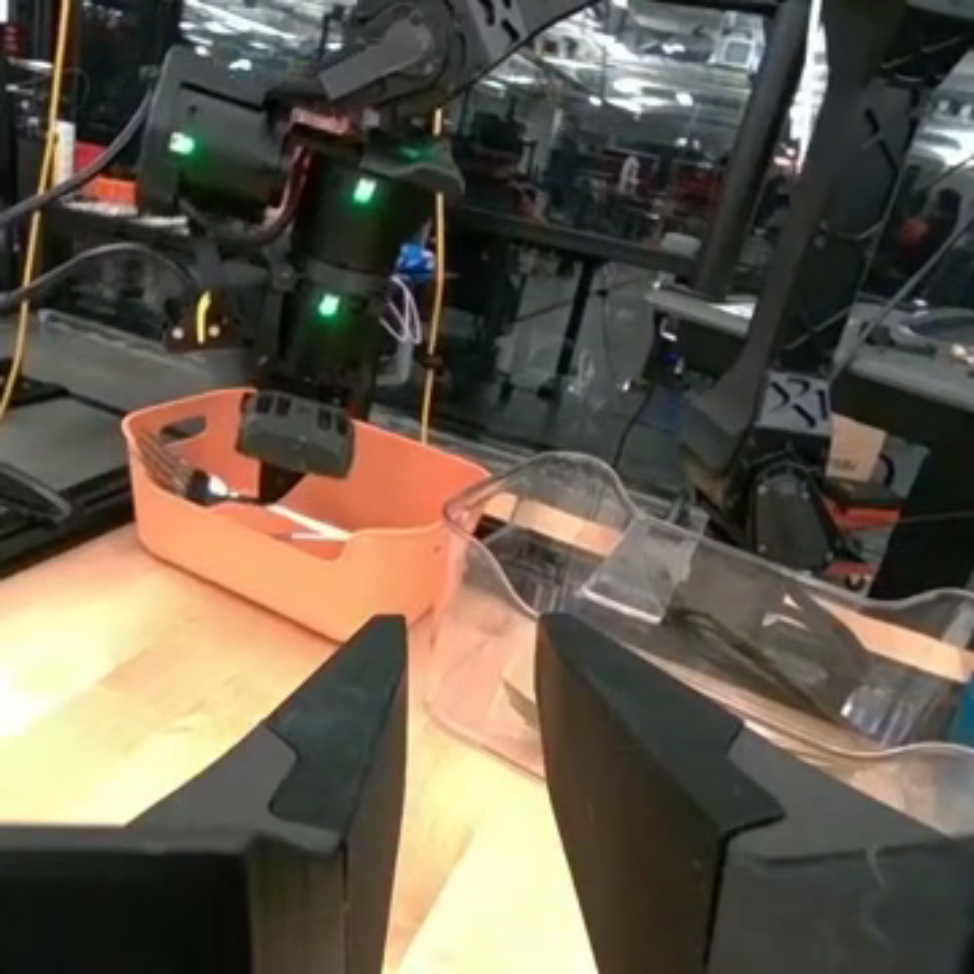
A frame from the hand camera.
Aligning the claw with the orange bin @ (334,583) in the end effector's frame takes 39 millimeters left and 146 millimeters down.
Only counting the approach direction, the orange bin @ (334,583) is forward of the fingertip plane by 322 millimeters.
